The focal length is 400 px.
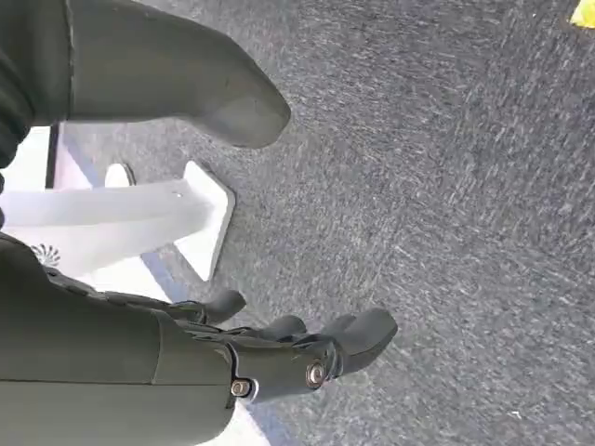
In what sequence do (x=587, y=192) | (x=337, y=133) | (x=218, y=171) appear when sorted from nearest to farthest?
1. (x=587, y=192)
2. (x=337, y=133)
3. (x=218, y=171)

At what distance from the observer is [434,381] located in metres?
0.814

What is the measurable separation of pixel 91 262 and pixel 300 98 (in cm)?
71.7

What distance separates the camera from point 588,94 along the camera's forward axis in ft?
2.028

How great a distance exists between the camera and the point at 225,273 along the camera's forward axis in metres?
1.325

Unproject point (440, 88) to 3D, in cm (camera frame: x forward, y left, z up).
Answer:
(77.6, -27.1, 25.6)

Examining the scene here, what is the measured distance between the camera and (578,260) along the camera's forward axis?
63.7cm

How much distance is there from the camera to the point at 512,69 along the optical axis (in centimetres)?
68.7

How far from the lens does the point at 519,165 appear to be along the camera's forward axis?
689 mm

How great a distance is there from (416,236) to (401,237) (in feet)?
0.119

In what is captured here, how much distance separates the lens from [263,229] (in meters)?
1.171

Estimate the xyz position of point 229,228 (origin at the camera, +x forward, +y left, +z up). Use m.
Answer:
(1.294, 0.221, -0.017)

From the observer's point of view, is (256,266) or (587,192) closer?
(587,192)

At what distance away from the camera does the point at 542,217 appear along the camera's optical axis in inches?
26.32

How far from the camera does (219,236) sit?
4.313 feet

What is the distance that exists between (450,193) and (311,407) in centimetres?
66.6

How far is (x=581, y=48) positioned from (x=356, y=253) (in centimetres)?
54.8

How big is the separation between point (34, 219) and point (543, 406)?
3.719ft

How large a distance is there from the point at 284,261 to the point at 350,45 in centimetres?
56.7

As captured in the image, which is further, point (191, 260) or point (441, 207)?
point (191, 260)

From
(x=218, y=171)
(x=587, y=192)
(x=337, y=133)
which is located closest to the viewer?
(x=587, y=192)

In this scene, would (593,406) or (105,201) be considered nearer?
(593,406)

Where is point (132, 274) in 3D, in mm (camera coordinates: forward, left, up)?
(1859, 776, -242)
